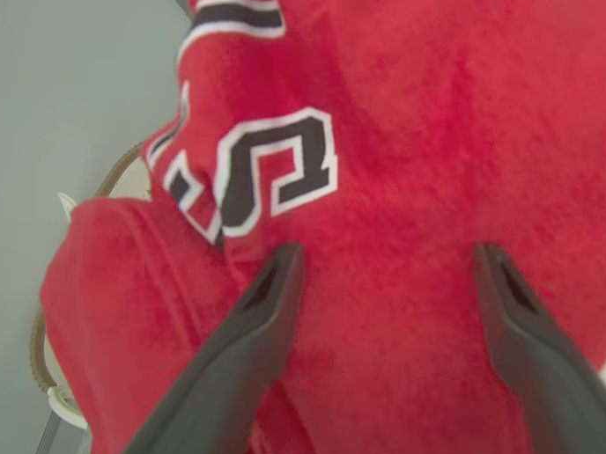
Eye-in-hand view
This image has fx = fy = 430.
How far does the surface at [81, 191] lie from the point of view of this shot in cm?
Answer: 50.7 centimetres
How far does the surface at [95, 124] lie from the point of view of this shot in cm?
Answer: 50.5 centimetres
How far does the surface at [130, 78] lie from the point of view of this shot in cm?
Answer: 53.3 centimetres
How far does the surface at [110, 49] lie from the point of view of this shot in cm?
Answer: 50.3 centimetres
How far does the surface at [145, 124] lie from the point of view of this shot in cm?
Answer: 56.5 centimetres
